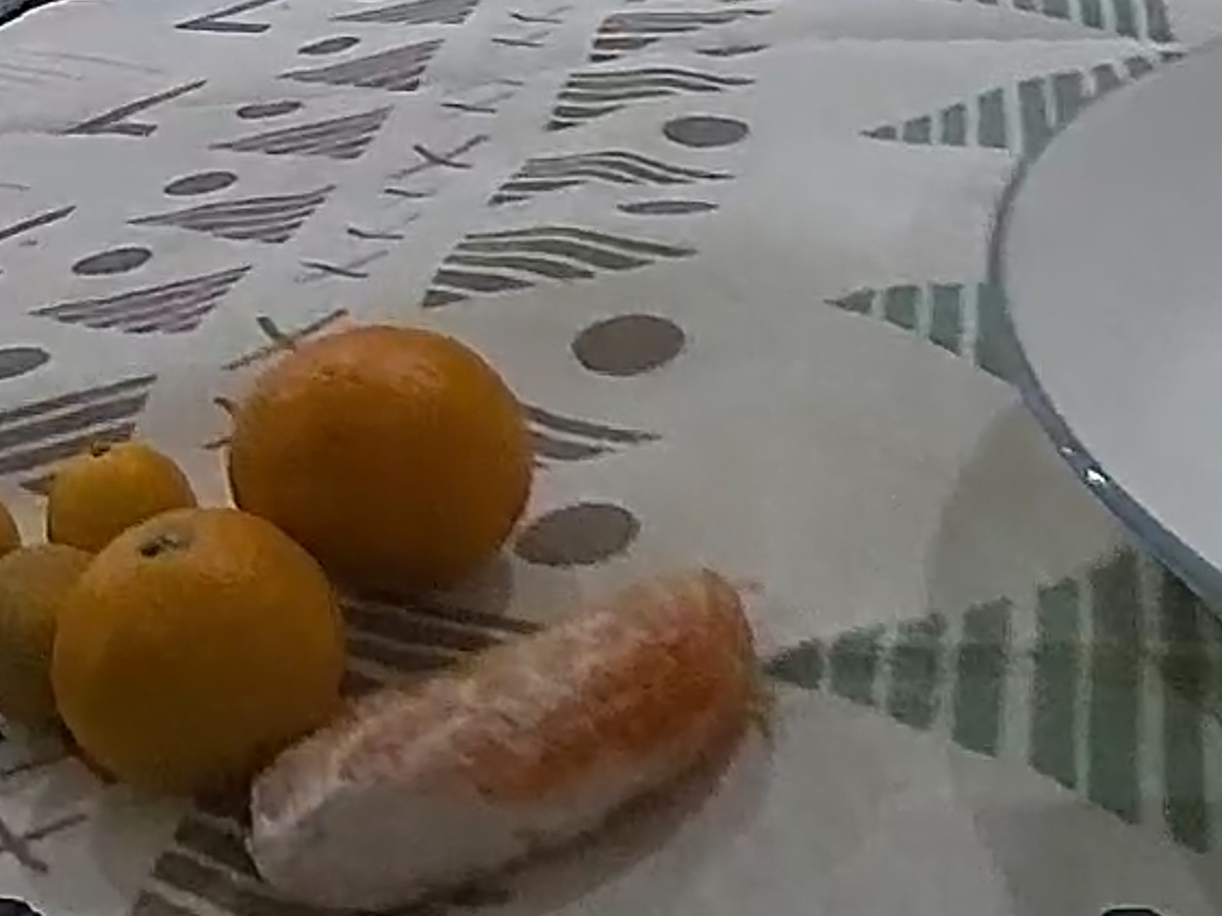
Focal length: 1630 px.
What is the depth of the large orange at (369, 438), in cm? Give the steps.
Real span: about 4.3 cm
Edges: (269, 360), (505, 545)
Span in pixels = sqrt((505 - 269)^2 + (545 - 360)^2) = 300 px
Depth = focal length * real span / span in pixels = 1630 * 4.3 / 300 = 23.4 cm
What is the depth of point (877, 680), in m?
0.203
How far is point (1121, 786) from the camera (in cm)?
18.2
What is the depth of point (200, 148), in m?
0.402
